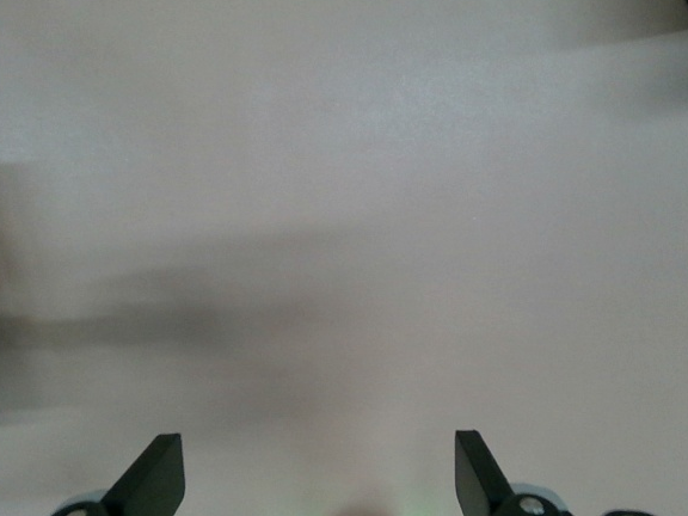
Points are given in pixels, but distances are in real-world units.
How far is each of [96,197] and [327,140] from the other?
1.037 ft

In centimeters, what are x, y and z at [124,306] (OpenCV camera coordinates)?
(-30.6, 6.8, 64.6)

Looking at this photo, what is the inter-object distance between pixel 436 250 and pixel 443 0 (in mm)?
303

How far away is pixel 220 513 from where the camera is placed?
0.72 meters

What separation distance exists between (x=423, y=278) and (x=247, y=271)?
239 millimetres

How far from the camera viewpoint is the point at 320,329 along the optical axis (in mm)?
646

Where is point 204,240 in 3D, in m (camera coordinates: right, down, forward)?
(-0.187, -0.023, 0.623)

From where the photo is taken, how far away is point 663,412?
660mm

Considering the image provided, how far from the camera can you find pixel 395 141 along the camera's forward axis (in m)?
0.59

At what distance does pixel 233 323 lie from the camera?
0.65 m

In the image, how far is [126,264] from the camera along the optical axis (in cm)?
63.3

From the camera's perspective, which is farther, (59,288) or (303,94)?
(59,288)

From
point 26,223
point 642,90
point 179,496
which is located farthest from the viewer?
point 26,223

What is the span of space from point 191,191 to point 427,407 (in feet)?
1.47

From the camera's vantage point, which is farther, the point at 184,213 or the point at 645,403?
the point at 645,403

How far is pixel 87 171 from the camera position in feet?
1.99

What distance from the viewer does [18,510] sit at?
72.4cm

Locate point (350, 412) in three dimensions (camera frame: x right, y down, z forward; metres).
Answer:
(0.010, 0.228, 0.673)

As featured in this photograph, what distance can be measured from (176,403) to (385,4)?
60.8 centimetres

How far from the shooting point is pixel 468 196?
602 mm

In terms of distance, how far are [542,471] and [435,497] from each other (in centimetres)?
16.9

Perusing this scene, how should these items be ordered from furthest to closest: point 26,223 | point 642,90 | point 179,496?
point 26,223 → point 642,90 → point 179,496
